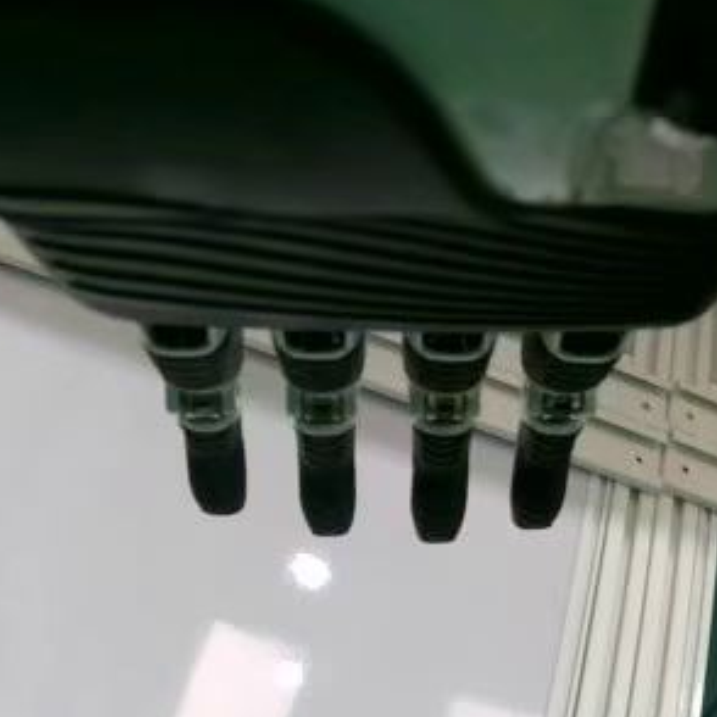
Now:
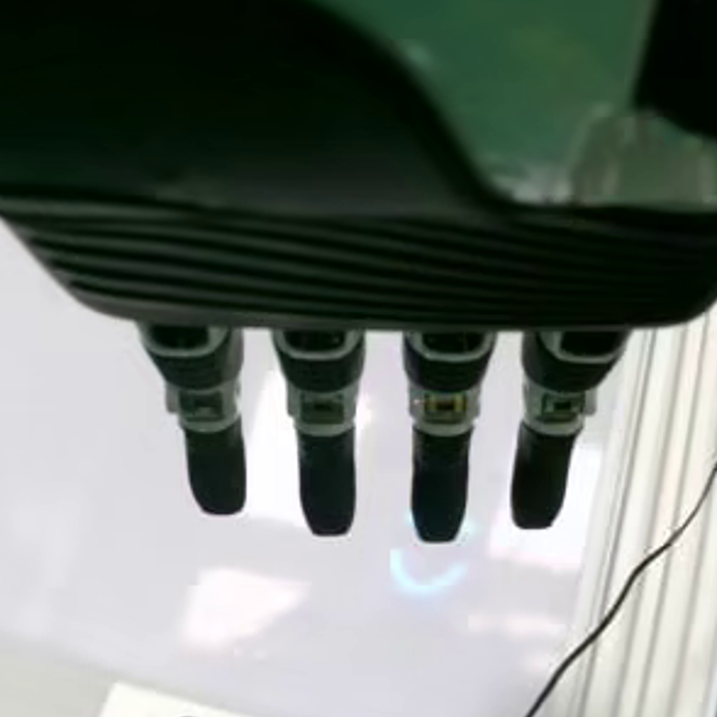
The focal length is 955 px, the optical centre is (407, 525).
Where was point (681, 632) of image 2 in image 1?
out of view
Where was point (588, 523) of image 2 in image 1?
out of view
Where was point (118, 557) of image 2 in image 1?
out of view
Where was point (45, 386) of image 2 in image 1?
out of view
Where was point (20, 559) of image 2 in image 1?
out of view
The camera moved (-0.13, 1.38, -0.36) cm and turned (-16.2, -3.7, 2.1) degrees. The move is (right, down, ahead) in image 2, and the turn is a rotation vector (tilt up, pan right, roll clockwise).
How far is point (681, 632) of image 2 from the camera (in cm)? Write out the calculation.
In image 1: out of view, so can't triangulate
Depth by eye ≈ 54.9 cm
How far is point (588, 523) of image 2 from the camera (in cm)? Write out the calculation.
In image 1: out of view, so can't triangulate
Depth by eye ≈ 55.6 cm
